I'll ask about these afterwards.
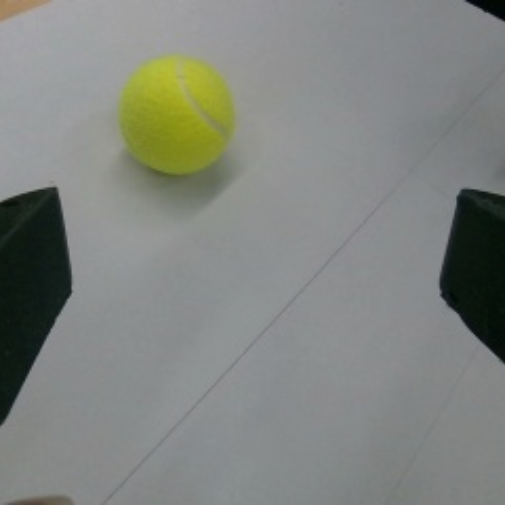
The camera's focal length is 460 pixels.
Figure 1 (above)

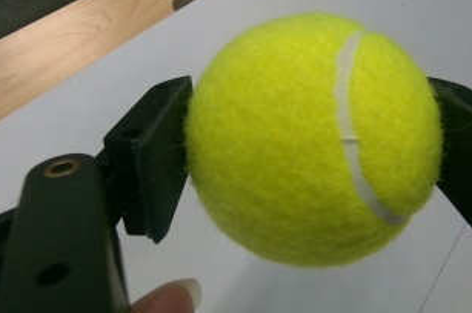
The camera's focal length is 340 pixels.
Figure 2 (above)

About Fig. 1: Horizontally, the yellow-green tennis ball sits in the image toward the left.
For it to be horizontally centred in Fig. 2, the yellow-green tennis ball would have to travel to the left.
